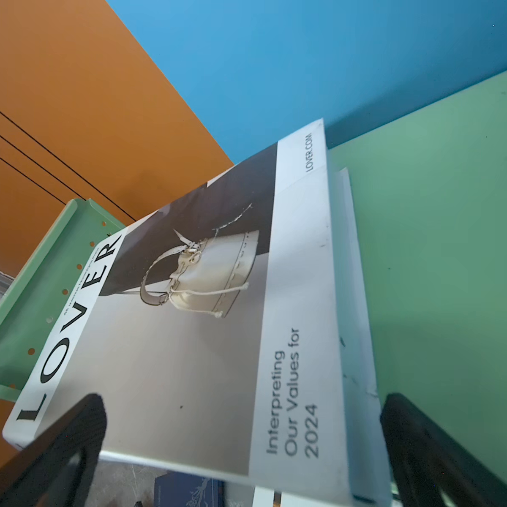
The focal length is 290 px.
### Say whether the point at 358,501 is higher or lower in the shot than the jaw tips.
In the shot, the point at 358,501 appears lower than the jaw tips.

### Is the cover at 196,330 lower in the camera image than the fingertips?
No.

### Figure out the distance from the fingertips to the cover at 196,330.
4.7 centimeters away.

